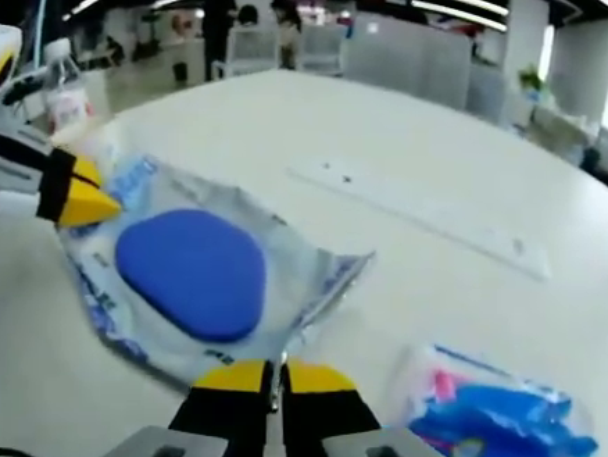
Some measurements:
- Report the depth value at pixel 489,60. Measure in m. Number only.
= 3.64
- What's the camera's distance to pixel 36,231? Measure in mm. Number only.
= 205
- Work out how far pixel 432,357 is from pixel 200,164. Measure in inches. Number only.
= 12
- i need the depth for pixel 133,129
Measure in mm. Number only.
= 414
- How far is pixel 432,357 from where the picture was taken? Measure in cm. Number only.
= 16
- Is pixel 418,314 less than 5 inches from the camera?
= No
